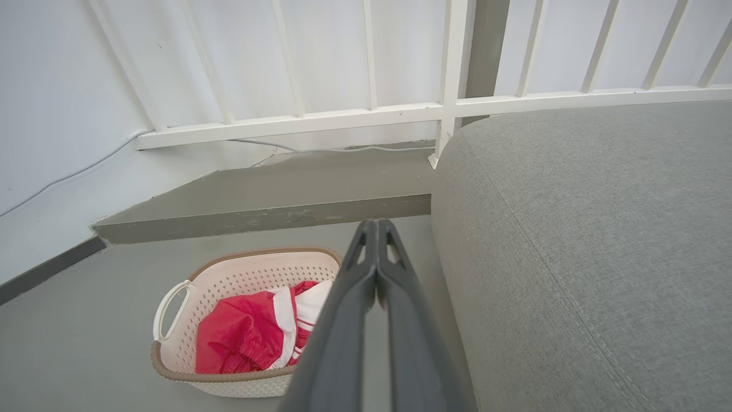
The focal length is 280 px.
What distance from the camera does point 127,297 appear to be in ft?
2.092

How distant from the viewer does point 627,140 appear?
1.086ft

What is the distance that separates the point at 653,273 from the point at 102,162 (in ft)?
3.449

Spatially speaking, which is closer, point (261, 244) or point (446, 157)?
point (446, 157)

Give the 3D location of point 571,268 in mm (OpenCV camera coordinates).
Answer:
(174, 55, 233)

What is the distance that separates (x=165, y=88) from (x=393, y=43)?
67.8 cm

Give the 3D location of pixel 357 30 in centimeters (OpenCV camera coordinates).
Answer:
(-2.7, -53.4, 85.1)

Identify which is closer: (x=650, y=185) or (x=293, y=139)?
(x=650, y=185)

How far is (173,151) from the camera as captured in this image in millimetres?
827

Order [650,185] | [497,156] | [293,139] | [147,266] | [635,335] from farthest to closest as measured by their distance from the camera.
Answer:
[293,139] → [147,266] → [497,156] → [650,185] → [635,335]

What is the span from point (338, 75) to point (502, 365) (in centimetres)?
91.0

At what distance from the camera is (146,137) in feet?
2.418

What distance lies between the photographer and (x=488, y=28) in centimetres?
83.9

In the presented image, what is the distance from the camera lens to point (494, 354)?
28.3 centimetres

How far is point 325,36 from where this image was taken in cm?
85.6

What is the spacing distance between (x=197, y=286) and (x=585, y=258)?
0.563 meters

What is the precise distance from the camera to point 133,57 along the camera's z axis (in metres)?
0.657

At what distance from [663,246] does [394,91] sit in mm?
880

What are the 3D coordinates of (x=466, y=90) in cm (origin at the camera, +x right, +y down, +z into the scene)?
(35.3, -39.7, 97.2)

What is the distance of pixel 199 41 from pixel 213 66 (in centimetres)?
5.7

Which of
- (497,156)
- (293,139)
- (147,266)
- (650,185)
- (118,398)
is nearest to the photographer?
(650,185)

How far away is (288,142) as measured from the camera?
1.039 metres

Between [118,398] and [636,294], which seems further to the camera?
[118,398]
